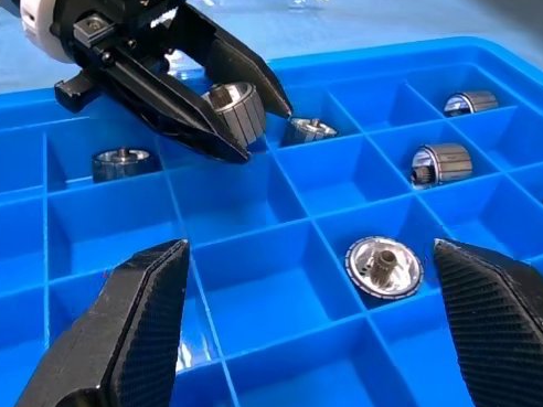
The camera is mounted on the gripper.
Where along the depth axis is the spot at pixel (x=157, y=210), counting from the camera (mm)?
218 mm
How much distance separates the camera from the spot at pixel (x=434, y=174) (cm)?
23.6 cm
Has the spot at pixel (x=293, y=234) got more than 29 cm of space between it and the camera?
no
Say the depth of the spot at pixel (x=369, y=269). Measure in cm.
19.0 cm
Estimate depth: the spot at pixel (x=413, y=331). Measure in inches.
7.4 in
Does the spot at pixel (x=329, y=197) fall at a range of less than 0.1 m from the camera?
no
